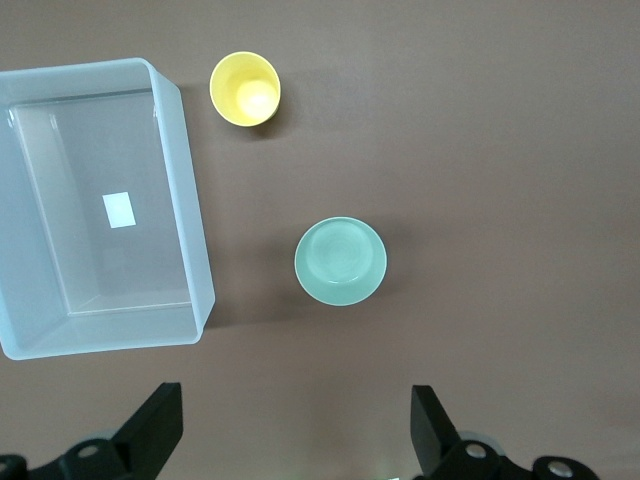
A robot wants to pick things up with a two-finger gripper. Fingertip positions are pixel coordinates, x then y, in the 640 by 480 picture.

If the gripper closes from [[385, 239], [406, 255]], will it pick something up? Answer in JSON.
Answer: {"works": false, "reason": "finger_hits_object"}

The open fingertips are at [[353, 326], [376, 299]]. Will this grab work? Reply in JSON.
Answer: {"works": false, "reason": "misses"}

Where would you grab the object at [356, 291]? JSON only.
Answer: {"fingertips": [[289, 266], [312, 262]]}

